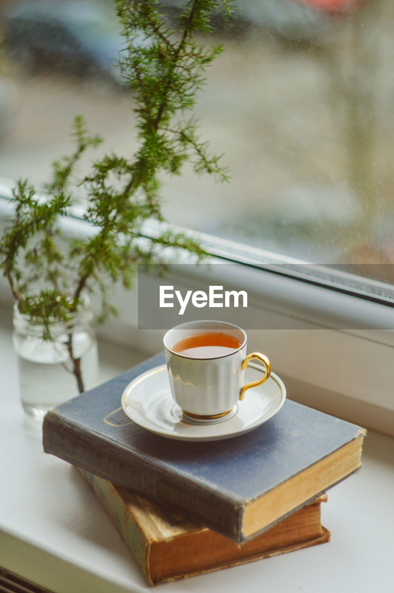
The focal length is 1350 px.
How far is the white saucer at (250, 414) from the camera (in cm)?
119.5
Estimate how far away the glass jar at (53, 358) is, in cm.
133.0
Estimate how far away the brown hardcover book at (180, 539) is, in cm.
113.6
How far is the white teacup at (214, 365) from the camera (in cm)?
116.8
